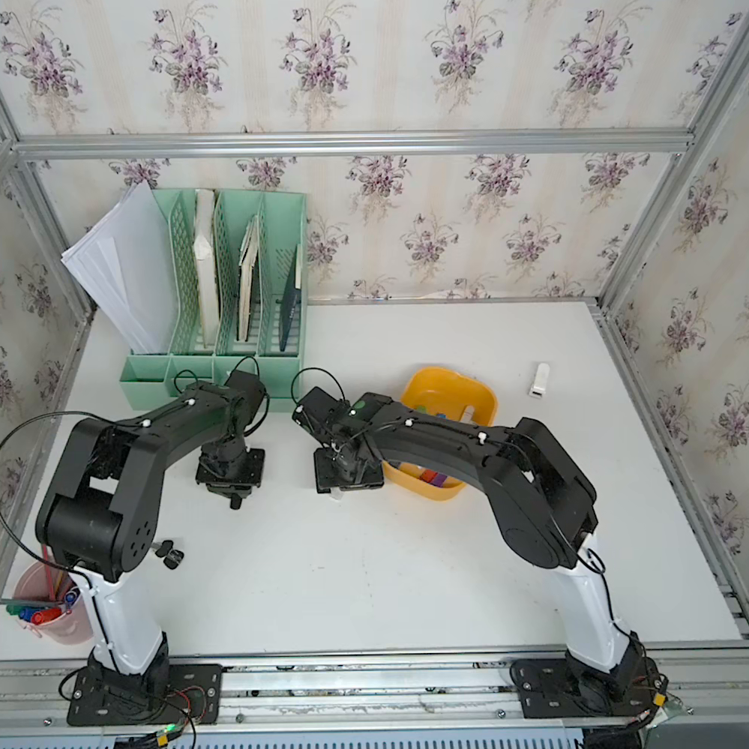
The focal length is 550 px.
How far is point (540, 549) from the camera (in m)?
0.535
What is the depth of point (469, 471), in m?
0.570
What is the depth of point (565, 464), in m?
0.562
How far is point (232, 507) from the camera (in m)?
0.923
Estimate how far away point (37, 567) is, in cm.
76.0
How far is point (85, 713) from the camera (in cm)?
72.9
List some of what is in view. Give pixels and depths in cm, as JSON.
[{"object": "white usb drive", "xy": [227, 558], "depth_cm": 89.8}, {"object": "white usb drive", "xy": [321, 507], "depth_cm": 92.4}, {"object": "black binder clips", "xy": [173, 560], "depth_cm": 85.7}, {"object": "aluminium front rail", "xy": [303, 699], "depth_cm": 75.2}, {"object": "white paper stack", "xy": [128, 263], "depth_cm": 96.5}]
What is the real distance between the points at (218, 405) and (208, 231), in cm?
40.8
